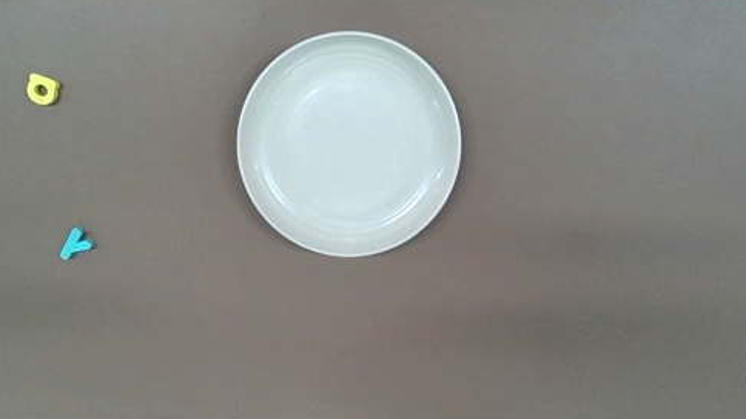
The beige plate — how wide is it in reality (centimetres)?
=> Around 19.9 cm across.
